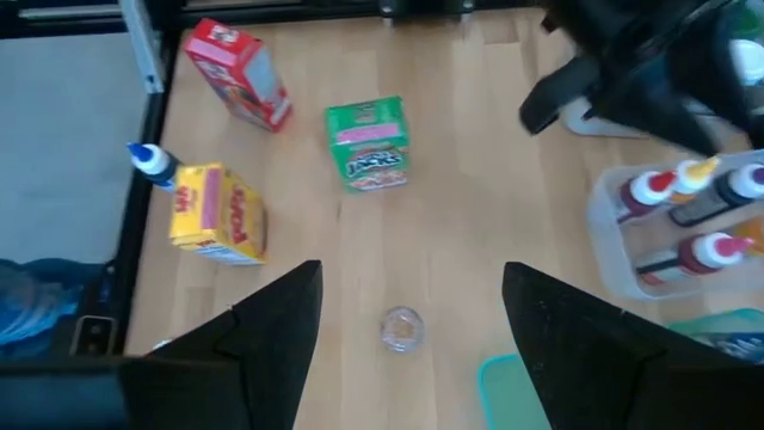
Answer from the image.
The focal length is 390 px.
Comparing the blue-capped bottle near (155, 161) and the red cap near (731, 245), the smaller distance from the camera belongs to the red cap.
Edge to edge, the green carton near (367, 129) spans 7.0 cm.
